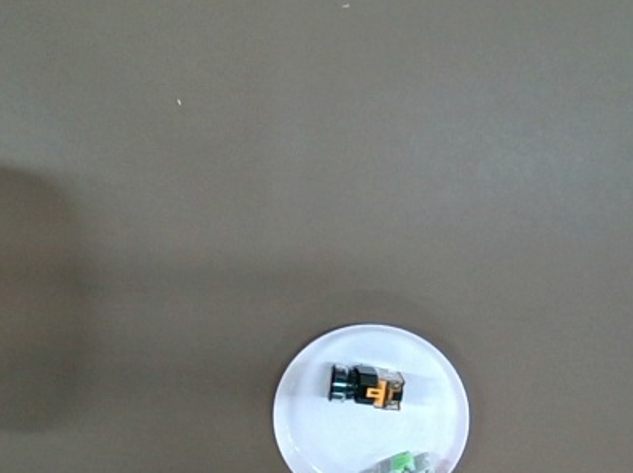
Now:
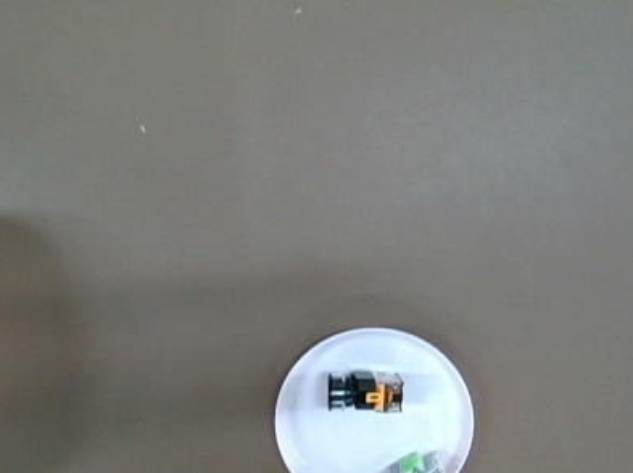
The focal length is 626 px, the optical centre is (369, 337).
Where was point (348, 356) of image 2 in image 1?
[354, 350]
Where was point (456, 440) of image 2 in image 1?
[449, 444]
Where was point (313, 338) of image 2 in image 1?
[321, 328]
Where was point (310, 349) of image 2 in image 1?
[316, 339]
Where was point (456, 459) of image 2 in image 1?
[447, 462]
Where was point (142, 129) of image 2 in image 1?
[178, 102]
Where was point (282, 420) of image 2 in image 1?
[281, 406]
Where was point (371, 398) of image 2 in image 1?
[371, 393]
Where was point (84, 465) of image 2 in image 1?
[79, 426]
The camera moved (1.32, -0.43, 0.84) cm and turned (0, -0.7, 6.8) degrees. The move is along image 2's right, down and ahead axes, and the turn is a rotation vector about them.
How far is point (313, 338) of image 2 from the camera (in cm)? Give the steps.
In image 1: (321, 328)
Lens distortion: small
Corrected for the turn = (321, 328) rotated by (0, 0.7, -6.8) degrees = (328, 333)
Shift in x = 328 - 313 = 15 px
Pixels from centre = 328 - 369 = -41 px
Depth = (focal length * move right - pixels from centre * move ahead) / shift = (626 * 1.32 - (-41) * 0.84) / 15 = (826.32 - (-34.44)) / 15 = 860.76 / 15 = 57.4 cm
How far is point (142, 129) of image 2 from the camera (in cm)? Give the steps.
In image 1: (178, 102)
Lens distortion: small
Corrected for the turn = (178, 102) rotated by (0, 0.7, -6.8) degrees = (160, 127)
Shift in x = 160 - 142 = 18 px
Pixels from centre = 160 - 369 = -209 px
Depth = (focal length * move right - pixels from centre * move ahead) / shift = (626 * 1.32 - (-209) * 0.84) / 18 = (826.32 - (-175.56)) / 18 = 1001.88 / 18 = 55.7 cm
